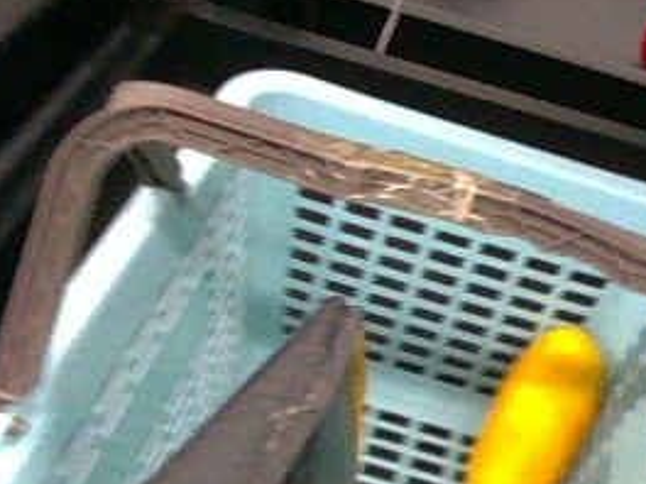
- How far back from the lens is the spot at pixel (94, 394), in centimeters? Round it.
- Approx. 41 cm
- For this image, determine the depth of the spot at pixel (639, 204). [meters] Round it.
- Approx. 0.54 m
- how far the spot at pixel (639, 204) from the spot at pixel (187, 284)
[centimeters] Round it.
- Approx. 25 cm
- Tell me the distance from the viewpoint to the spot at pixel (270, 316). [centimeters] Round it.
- Approx. 64 cm
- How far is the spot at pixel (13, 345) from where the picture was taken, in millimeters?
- Approx. 349 mm
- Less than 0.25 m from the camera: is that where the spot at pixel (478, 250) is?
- Nope
